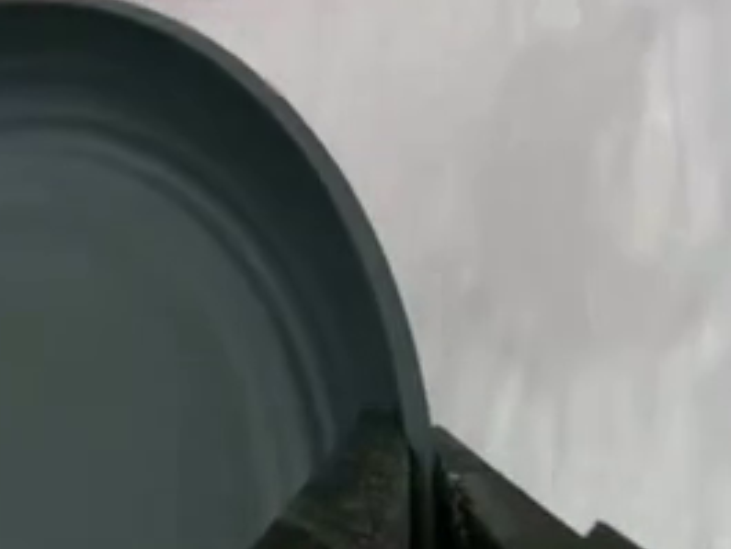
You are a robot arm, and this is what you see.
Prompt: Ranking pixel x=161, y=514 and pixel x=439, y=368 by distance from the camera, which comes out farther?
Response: pixel x=439, y=368

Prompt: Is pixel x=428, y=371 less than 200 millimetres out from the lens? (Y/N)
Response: Y.

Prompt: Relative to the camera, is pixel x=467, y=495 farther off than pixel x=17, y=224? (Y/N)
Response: N.

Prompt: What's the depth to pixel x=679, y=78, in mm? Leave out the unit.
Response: 194

